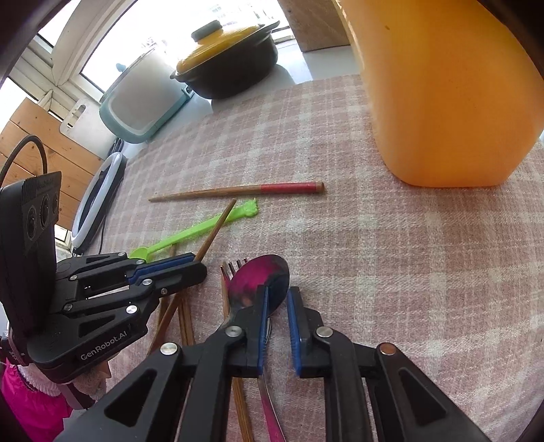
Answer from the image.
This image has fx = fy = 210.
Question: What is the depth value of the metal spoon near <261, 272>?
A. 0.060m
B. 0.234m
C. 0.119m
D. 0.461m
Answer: C

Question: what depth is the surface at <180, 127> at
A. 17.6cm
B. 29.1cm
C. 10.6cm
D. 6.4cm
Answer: B

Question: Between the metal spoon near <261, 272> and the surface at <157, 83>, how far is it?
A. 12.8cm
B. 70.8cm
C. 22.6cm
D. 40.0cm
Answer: D

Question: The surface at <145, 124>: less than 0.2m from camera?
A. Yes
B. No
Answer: B

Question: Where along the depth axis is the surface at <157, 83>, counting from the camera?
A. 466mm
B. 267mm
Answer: B

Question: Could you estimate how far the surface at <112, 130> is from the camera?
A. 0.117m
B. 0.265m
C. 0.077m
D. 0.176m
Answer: B

